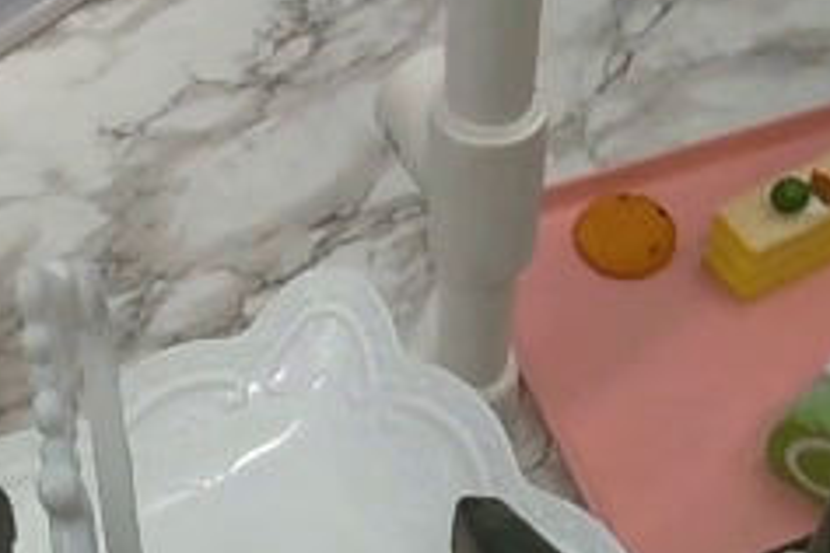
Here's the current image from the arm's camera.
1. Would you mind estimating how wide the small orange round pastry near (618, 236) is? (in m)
About 0.042 metres, judging by the image.
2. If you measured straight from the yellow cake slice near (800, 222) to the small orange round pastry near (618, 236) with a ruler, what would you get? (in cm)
It comes to 7.3 centimetres.
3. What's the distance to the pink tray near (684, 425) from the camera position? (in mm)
520 millimetres from the camera.
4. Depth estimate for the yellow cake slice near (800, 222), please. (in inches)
Estimated at 20.8 inches.
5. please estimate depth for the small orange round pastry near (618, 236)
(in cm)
About 57.0 centimetres from the camera.
